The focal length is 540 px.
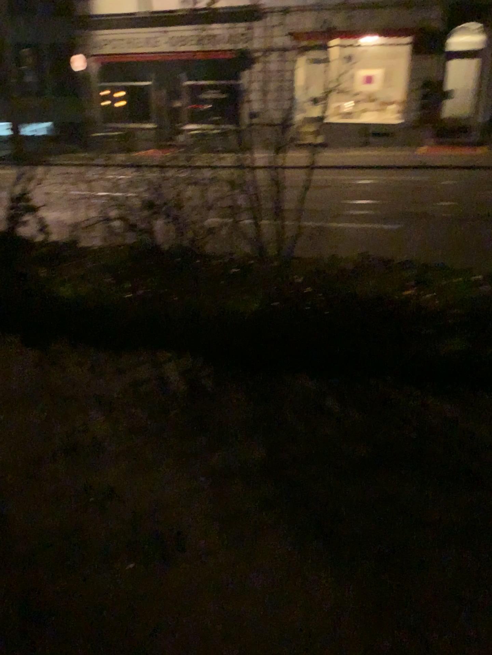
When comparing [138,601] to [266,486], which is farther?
[266,486]

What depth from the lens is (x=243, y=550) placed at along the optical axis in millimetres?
1977

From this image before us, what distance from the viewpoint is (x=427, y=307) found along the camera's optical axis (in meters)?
3.66

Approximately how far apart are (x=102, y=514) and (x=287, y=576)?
793 millimetres

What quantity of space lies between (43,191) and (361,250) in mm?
2490

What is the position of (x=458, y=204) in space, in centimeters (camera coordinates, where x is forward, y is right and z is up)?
(357, 141, 76)

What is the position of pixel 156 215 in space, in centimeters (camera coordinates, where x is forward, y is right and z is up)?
(406, -66, 79)

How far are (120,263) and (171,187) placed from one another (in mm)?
879

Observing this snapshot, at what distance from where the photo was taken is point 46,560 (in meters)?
1.96

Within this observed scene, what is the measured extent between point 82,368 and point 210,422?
1.12 m

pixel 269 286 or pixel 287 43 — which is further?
pixel 269 286

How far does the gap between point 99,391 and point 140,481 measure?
0.95 meters

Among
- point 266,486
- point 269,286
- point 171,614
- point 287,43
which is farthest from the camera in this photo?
point 269,286

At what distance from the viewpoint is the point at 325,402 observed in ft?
9.79

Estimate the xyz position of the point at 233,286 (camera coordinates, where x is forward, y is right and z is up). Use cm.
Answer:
(415, -9, 26)

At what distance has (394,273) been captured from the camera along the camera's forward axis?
4027 mm

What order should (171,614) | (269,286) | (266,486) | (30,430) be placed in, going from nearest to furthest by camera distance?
(171,614)
(266,486)
(30,430)
(269,286)

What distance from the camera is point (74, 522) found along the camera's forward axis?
2.15m

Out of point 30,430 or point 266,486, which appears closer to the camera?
point 266,486

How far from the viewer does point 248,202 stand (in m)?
4.03

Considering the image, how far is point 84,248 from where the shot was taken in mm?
4438

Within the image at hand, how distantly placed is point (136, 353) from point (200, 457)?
1.35 meters

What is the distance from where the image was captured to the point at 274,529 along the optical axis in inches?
81.7
